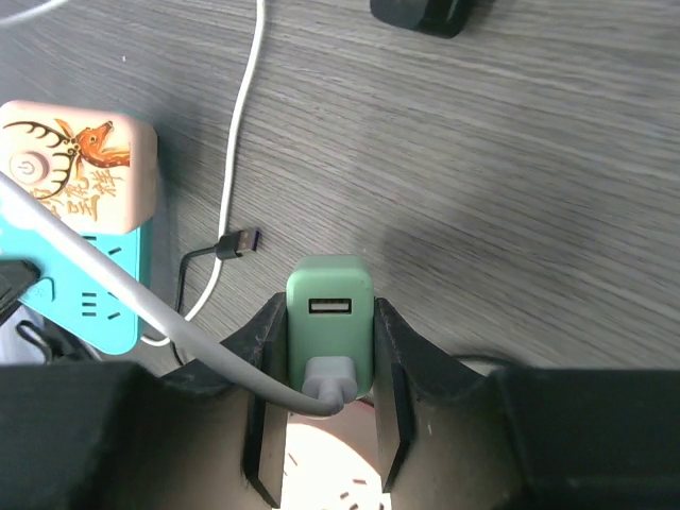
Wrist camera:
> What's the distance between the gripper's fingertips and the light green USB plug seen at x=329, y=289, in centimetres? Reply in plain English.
Distance from the claw tips to the light green USB plug seen at x=329, y=289 is estimated at 3.0 centimetres.
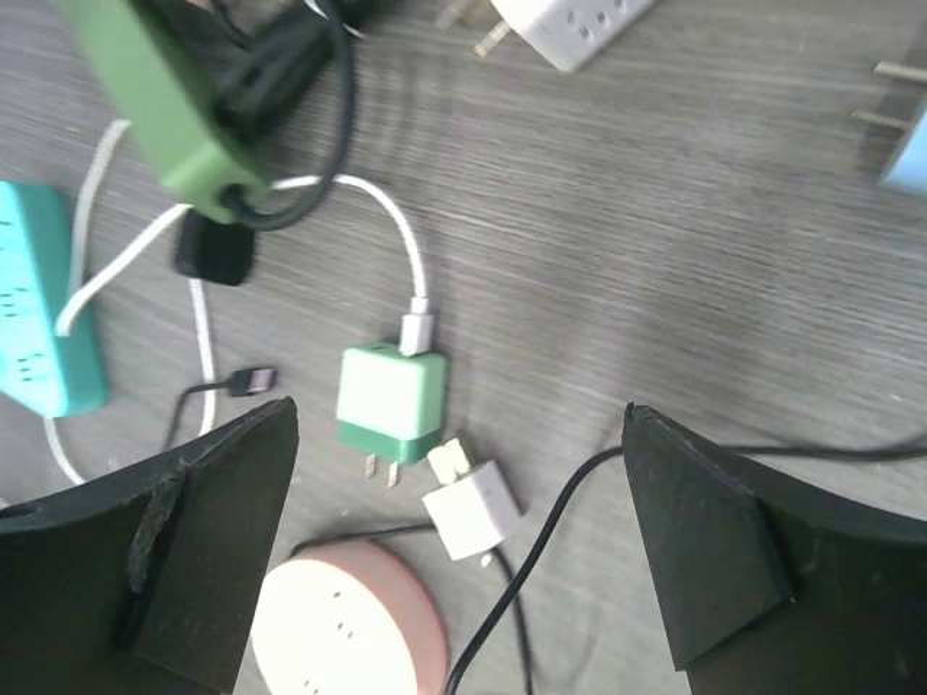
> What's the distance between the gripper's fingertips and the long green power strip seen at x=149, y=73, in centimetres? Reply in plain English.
Distance from the claw tips to the long green power strip seen at x=149, y=73 is estimated at 19.9 centimetres.
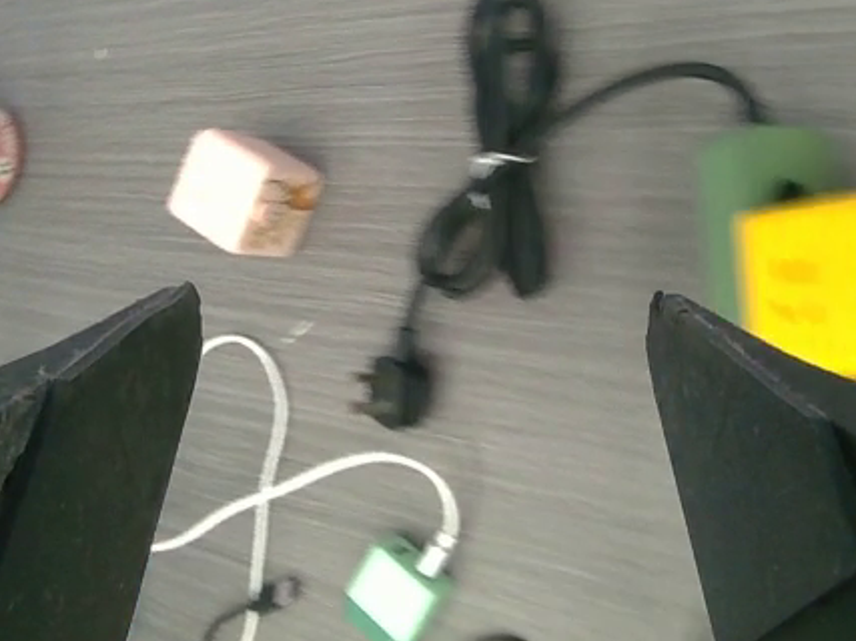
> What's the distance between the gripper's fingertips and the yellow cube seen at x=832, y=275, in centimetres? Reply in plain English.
Distance from the claw tips to the yellow cube seen at x=832, y=275 is estimated at 17.5 centimetres.
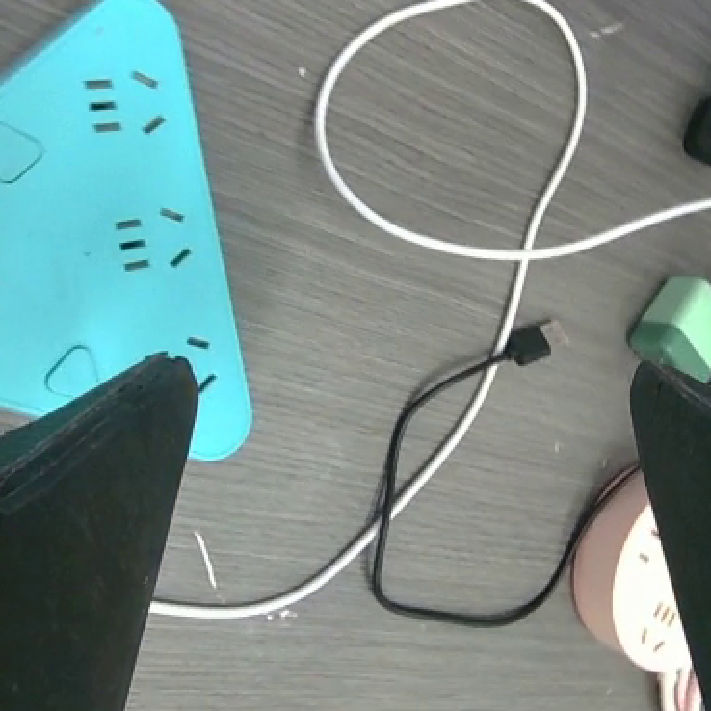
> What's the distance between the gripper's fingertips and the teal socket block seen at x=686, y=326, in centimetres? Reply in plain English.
Distance from the claw tips to the teal socket block seen at x=686, y=326 is estimated at 25.3 centimetres.
